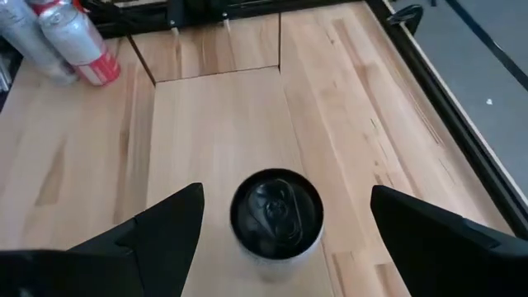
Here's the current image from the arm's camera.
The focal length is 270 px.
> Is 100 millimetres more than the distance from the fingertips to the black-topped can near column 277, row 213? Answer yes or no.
yes
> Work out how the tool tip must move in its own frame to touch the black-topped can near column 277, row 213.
6 millimetres to the left, 34 millimetres down and 36 millimetres forward
